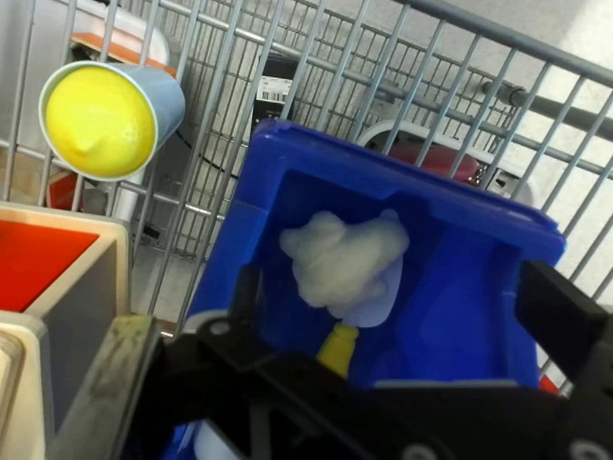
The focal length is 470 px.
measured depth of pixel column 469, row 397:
0.09 m
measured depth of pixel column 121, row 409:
0.09 m
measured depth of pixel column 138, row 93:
0.19 m
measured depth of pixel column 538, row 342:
0.15 m
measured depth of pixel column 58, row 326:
0.22 m
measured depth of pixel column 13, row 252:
0.25 m
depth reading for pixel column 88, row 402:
0.09 m
